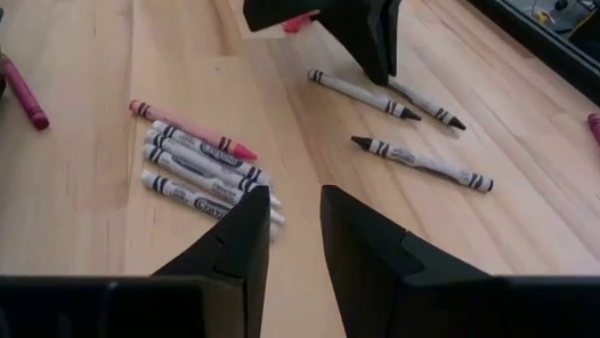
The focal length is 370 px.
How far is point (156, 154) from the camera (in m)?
0.216
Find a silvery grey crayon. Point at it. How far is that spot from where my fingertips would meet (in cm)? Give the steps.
Where the fingertips would meet: pixel (300, 197), depth ≈ 10.9 cm
Silvery grey crayon: pixel (472, 179), depth ≈ 23.2 cm
Forward = object depth - fingertip depth = 23.2 - 10.9 = 12.3 cm
Right of the fingertips ≈ 12.2 cm
Down from the fingertips ≈ 1.0 cm
Total distance = √(forward² + right² + down²) = √(12.3² + 12.2² + 1.0²) = 17.4 cm
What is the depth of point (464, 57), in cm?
35.0
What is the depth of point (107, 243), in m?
0.180
